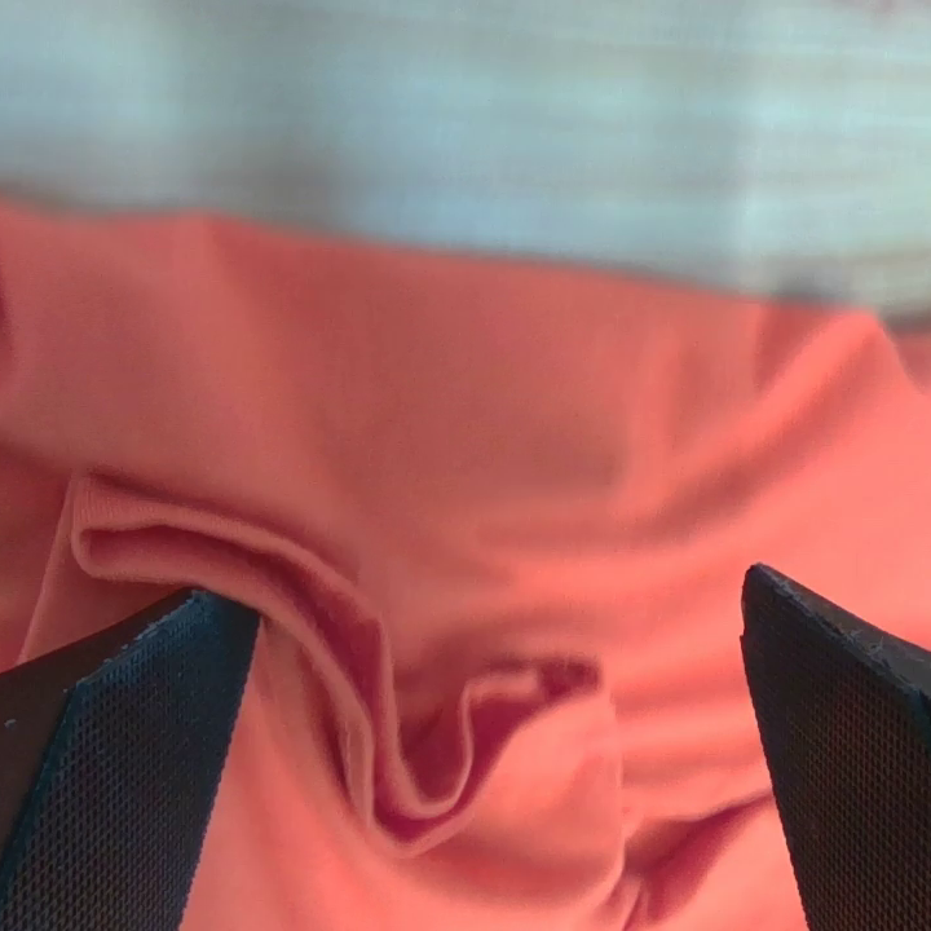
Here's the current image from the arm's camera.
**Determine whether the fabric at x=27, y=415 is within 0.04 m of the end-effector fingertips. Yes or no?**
no

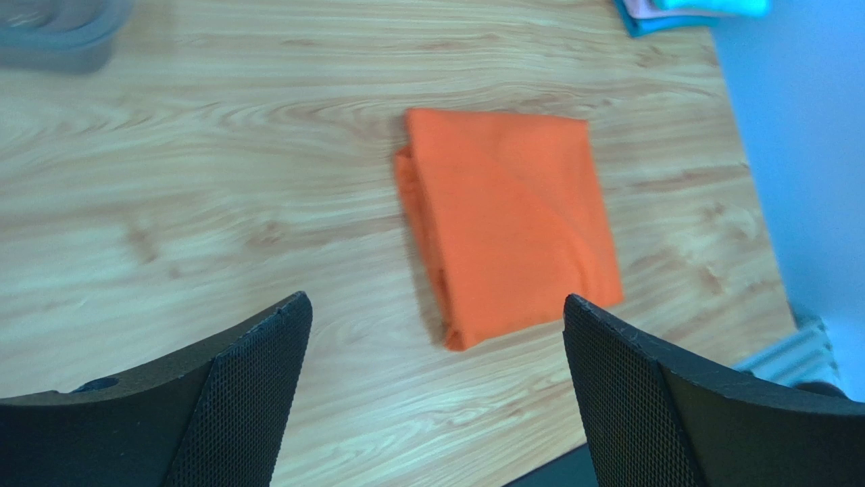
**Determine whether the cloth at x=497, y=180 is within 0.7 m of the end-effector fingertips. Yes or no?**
yes

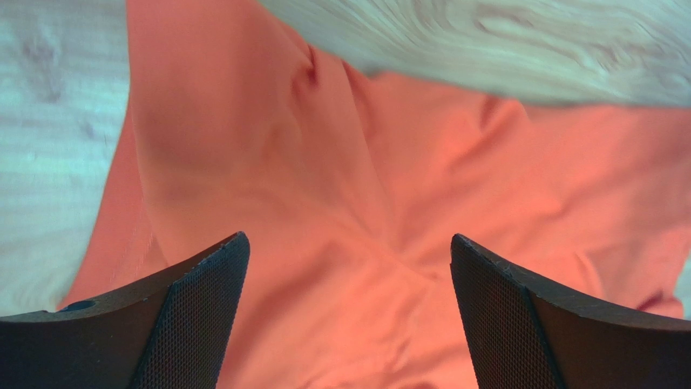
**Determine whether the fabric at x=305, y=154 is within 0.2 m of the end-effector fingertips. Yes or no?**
yes

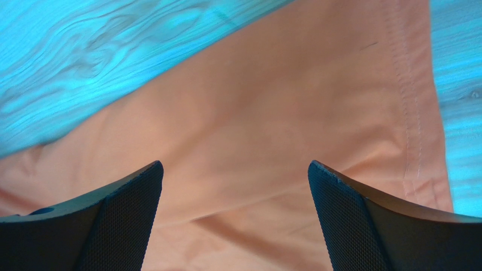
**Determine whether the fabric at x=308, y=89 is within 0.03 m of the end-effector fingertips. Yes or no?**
no

